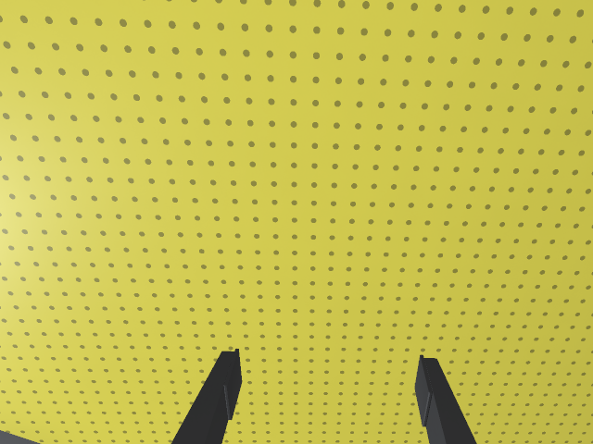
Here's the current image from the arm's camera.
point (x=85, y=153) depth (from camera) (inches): 8.6
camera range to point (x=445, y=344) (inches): 10.5
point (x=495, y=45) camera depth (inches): 7.1
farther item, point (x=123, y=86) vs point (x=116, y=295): point (x=116, y=295)
